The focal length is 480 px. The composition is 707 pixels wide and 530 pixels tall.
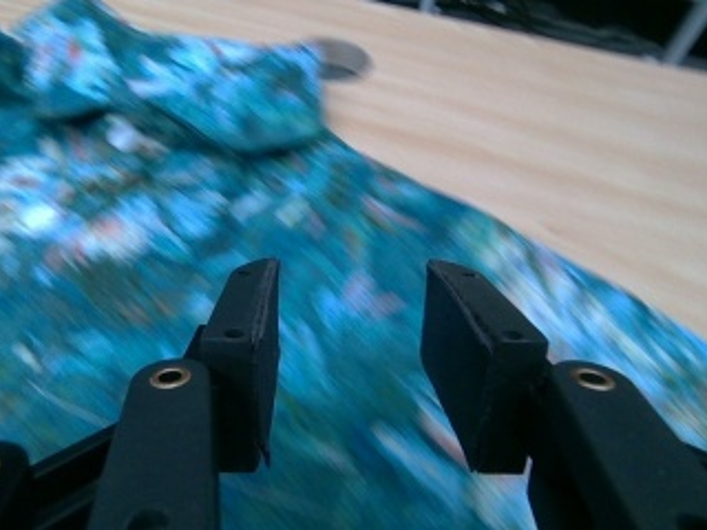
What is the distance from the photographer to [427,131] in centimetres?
24.5

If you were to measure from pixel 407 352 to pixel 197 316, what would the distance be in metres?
0.07

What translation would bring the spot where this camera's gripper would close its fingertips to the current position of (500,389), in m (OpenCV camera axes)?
(0.023, 0.012, -0.038)

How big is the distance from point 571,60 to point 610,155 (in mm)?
91

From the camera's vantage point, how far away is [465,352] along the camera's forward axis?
0.270 feet

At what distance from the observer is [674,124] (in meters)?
0.27

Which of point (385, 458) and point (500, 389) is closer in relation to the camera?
point (500, 389)

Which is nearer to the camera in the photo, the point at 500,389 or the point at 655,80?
the point at 500,389

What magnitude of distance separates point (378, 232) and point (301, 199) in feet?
0.12

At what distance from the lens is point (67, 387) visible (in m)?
0.14

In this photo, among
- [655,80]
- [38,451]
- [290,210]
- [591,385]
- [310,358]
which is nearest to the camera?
[591,385]

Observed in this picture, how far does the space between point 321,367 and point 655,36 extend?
6.569 ft

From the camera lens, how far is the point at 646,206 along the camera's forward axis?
0.23m

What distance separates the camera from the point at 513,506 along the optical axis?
5.48 inches

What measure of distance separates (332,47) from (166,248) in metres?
0.18

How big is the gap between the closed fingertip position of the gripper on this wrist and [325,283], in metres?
0.07

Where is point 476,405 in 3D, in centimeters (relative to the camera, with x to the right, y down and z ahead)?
(1.9, 2.2, 7.8)

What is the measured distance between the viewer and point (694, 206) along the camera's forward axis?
0.23m

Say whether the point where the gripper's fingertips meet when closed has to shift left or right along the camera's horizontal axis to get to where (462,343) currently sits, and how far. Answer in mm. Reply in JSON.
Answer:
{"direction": "right", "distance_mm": 20}

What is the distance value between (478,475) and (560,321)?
69 millimetres

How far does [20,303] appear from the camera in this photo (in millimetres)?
156

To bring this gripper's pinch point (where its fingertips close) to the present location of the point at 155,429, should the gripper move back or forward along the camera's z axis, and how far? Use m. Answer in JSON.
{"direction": "back", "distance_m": 0.057}

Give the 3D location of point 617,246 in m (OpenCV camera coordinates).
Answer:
(0.109, -0.008, 0.210)

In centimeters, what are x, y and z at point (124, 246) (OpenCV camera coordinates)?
(-8.8, -0.7, 17.7)

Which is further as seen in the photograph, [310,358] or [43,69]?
[43,69]

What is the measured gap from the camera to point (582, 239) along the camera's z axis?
0.21 meters

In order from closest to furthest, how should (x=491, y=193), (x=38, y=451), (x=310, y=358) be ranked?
1. (x=38, y=451)
2. (x=310, y=358)
3. (x=491, y=193)
